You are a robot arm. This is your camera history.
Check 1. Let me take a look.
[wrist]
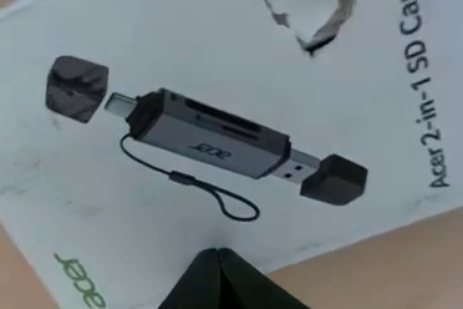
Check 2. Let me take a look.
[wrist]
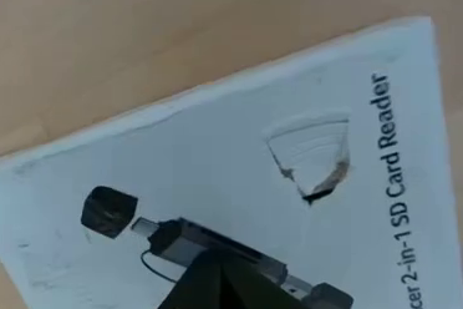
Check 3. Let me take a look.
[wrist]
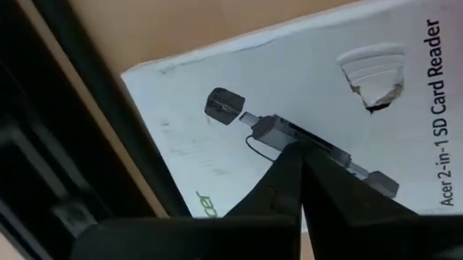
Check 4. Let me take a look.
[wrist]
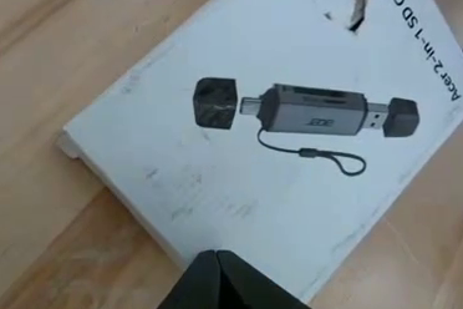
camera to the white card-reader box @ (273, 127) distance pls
0.102 metres
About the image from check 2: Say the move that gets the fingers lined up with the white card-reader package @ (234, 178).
right: 0.005 metres, up: 0.025 metres
